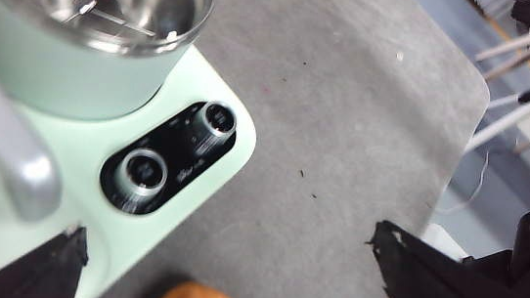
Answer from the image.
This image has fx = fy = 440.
fingertips to the pot handle @ (19, 153), forward component along the approach axis only? Something like 99 mm.
Compute the lateral displacement of the pot handle @ (19, 153) from the center of the fingertips. Probably 107 mm to the left.
